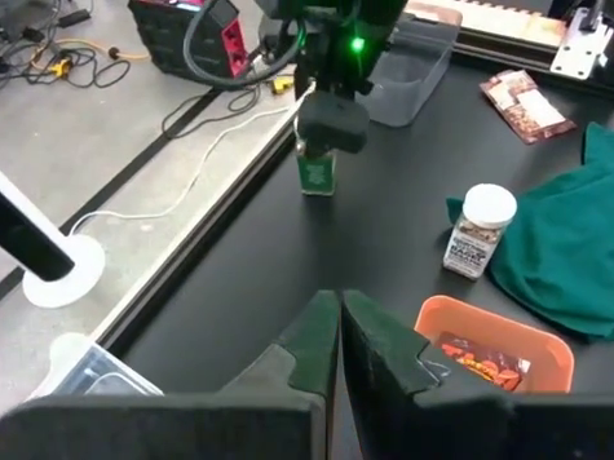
Depth to the spot at x=132, y=82, please. In metres, please.
approximately 2.22 meters
How far away from the viewer does the spot at x=534, y=323 sit in metres?
approximately 0.43 meters
Can you tell how far the spot at x=238, y=181 is from the camera in metres?
approximately 0.56 meters
what depth is the spot at x=5, y=138 at
In metres, please.
approximately 2.05 meters
Find the depth of the spot at x=70, y=138. In metres, please.
approximately 2.00 meters
How far from the spot at x=203, y=133 is the spot at x=132, y=82 in metres?
approximately 0.65 meters
Please tell me the depth of the spot at x=203, y=133 as seen from the camera. In metres, please.
approximately 1.91 meters
Estimate the distance between the camera and the spot at x=155, y=84. In metres, please.
approximately 2.18 meters
